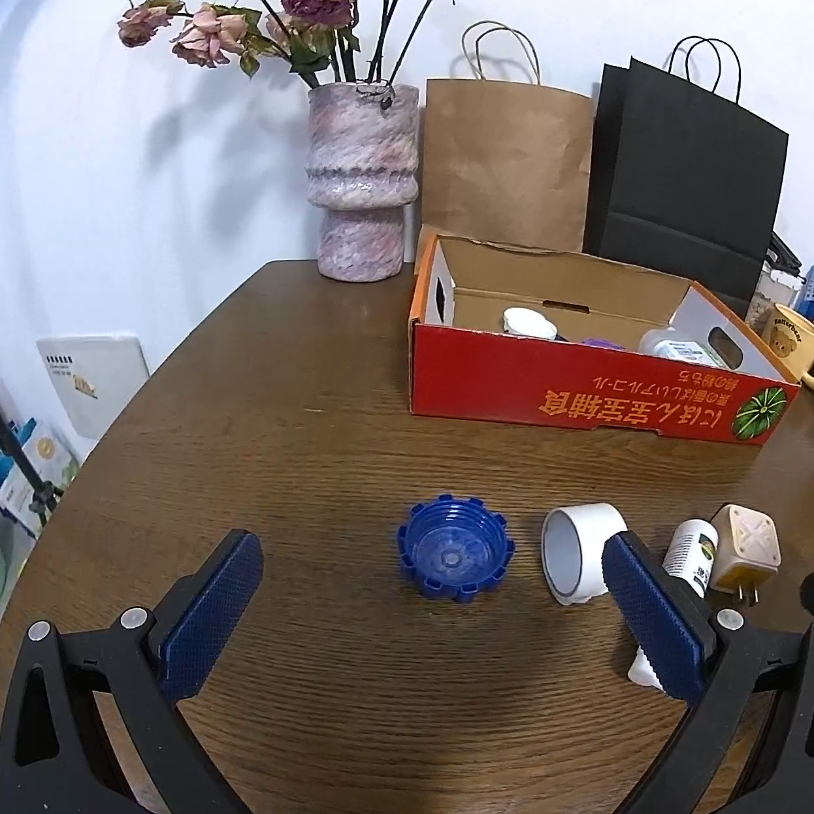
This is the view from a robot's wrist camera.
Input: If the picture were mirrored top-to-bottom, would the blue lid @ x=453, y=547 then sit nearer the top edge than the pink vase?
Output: Yes.
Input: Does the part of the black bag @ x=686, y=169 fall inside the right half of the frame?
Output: Yes.
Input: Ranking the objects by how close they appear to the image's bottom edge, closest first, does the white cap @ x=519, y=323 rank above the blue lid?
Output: No.
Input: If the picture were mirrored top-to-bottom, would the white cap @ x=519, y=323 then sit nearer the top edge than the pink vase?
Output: Yes.
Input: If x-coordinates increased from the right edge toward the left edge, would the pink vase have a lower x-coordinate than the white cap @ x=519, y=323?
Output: No.
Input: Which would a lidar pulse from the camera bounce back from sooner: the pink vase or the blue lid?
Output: The blue lid.
